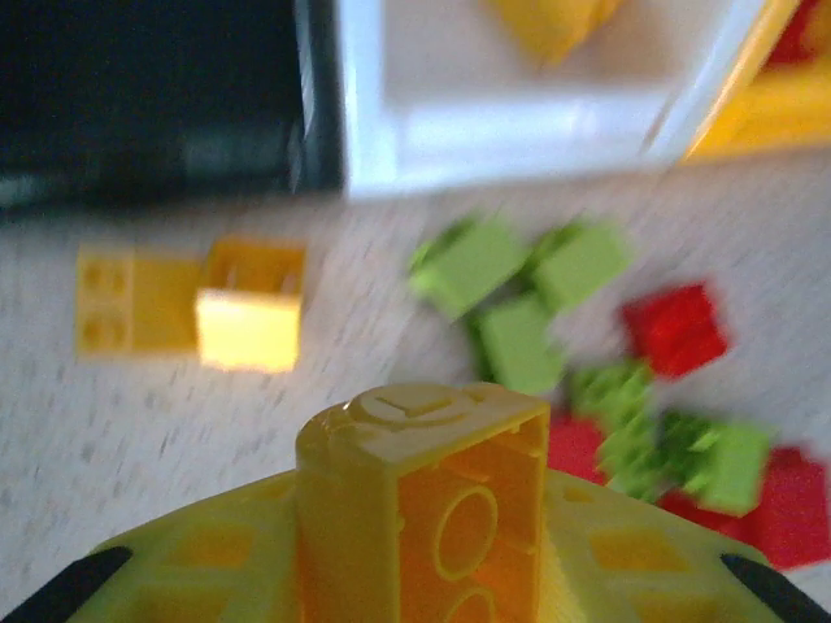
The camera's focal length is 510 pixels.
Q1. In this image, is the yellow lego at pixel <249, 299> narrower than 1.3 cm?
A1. no

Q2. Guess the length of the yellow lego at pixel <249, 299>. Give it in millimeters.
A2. 43 mm

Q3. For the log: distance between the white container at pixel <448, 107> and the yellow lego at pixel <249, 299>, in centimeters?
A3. 8.3 cm

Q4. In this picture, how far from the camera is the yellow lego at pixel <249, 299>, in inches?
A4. 6.0 in

